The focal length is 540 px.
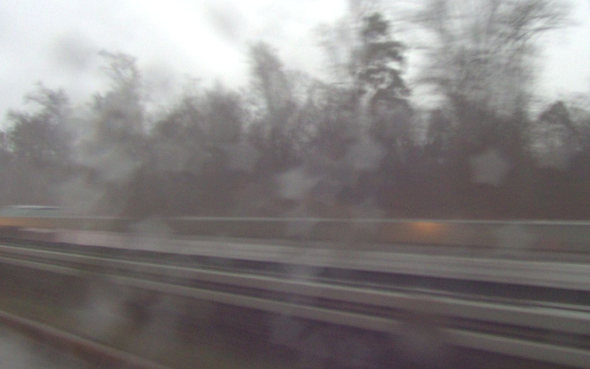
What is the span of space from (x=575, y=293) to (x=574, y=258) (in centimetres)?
62

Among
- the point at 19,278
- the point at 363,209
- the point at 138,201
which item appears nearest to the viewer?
the point at 363,209

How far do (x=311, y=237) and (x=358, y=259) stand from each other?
533 mm

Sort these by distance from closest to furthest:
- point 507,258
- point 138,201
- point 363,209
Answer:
point 507,258 → point 363,209 → point 138,201

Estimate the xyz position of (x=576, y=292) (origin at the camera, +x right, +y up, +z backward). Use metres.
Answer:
(1.99, -0.74, -3.63)

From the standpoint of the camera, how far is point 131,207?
62093mm

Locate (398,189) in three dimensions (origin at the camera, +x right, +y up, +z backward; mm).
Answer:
(852, -38, -4340)

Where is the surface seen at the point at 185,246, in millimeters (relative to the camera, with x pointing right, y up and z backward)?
(-1266, -705, -6335)

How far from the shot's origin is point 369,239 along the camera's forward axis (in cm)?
434

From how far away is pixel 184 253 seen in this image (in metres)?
6.85

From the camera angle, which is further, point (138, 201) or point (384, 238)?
point (138, 201)

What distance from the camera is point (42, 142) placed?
2875 inches

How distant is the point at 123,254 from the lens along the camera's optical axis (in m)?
8.03

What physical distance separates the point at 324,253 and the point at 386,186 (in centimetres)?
83

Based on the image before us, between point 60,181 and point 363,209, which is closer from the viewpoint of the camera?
point 363,209

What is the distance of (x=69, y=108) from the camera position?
70505 mm

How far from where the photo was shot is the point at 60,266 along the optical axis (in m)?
8.18

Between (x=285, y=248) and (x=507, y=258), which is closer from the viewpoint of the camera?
(x=507, y=258)

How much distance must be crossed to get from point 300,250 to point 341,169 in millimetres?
808

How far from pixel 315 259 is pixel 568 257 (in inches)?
83.8

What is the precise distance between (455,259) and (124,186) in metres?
62.3

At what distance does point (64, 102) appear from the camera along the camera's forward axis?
6941 cm

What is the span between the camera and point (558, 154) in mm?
29821
